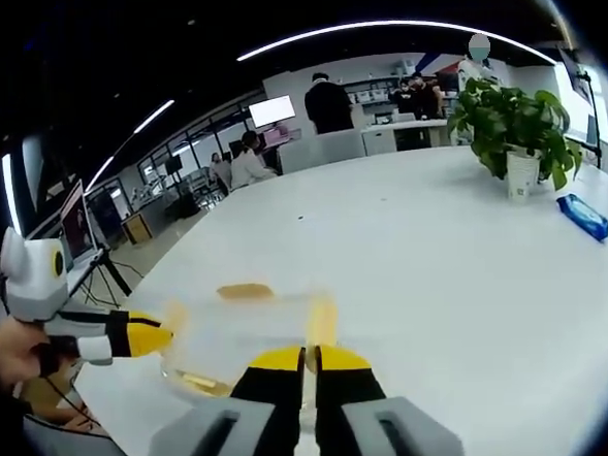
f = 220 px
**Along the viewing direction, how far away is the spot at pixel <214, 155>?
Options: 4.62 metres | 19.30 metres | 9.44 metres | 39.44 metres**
4.62 metres

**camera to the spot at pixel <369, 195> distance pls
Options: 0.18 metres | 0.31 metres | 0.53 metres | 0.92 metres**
0.53 metres

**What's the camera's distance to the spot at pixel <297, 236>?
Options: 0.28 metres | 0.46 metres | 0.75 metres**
0.46 metres

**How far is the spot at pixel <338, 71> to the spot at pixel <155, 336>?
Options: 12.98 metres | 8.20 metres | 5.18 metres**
5.18 metres

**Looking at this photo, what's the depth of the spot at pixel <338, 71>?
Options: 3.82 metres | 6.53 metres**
3.82 metres

